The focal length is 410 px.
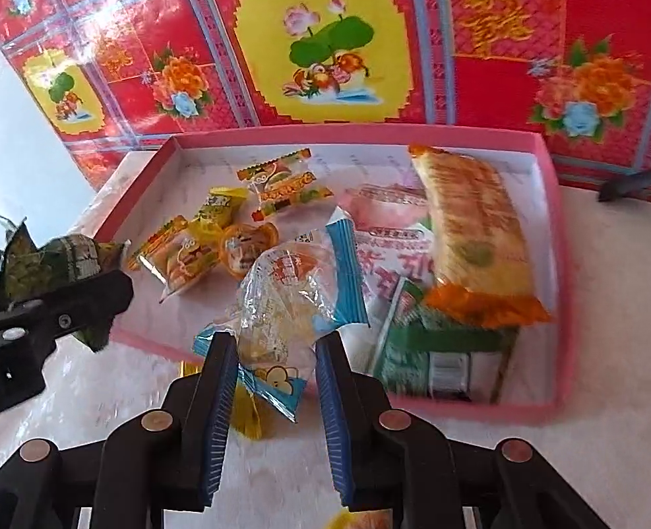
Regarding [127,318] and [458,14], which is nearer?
[458,14]

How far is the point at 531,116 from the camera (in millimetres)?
211

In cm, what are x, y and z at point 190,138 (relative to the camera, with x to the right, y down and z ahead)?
(-10.6, -10.0, 29.7)

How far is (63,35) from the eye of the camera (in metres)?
0.263

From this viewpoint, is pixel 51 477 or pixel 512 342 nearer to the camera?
pixel 51 477

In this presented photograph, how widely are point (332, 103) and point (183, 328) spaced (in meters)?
0.173

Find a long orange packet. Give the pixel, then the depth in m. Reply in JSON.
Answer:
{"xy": [469, 225], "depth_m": 0.153}

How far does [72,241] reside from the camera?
14.4 cm

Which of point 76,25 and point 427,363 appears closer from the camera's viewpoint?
point 427,363

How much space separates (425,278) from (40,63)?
407 millimetres

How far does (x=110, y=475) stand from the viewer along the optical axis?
0.183 feet

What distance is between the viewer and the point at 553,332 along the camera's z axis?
0.169m

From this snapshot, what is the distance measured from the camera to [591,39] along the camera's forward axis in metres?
0.156

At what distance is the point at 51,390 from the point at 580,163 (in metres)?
0.371

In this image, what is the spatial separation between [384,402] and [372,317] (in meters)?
0.099

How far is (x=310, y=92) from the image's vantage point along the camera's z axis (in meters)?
0.255

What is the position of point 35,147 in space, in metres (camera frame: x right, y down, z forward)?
(-0.403, -0.160, 0.443)

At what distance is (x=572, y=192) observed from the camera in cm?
23.0
